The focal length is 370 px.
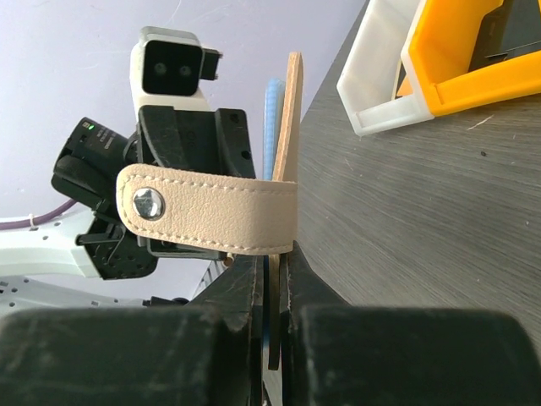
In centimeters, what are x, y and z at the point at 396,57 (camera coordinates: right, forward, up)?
(15.7, 44.9, 18.2)

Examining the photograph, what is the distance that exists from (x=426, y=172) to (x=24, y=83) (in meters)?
0.679

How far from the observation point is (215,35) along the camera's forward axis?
2.311 ft

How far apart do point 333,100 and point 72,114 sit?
0.476 m

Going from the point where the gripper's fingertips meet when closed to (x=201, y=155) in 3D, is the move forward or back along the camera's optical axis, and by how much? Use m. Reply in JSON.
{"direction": "forward", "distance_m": 0.113}

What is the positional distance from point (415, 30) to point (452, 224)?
178mm

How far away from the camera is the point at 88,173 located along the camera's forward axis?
316 millimetres

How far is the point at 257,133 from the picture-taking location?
77.1 cm

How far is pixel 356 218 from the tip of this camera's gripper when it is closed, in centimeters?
29.7

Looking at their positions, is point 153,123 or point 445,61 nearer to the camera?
point 153,123

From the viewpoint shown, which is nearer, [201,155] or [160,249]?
[160,249]

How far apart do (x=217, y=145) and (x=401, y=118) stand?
0.691 feet

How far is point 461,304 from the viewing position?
26.9cm

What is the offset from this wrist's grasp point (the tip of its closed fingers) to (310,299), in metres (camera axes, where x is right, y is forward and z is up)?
(0.007, -0.067, -0.004)

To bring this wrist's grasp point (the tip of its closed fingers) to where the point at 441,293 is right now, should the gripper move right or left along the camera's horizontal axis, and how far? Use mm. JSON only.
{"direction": "right", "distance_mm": 136}

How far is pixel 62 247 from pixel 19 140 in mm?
434

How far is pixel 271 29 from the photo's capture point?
72.7cm

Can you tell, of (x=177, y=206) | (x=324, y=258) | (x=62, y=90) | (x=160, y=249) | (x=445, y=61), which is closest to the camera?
(x=177, y=206)

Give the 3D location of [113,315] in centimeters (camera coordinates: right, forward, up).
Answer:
(-1.4, 3.4, -1.0)

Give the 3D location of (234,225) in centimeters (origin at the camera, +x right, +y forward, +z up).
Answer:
(-1.0, 10.3, -0.6)

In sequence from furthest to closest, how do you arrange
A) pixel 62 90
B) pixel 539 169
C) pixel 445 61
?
pixel 62 90 > pixel 445 61 > pixel 539 169

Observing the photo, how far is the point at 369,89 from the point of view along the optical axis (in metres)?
0.442

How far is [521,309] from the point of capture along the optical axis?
0.231 m

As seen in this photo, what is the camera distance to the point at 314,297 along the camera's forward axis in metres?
0.084

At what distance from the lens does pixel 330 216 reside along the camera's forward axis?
482 millimetres

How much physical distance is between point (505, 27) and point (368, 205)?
0.702 feet

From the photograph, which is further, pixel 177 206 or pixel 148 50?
pixel 148 50
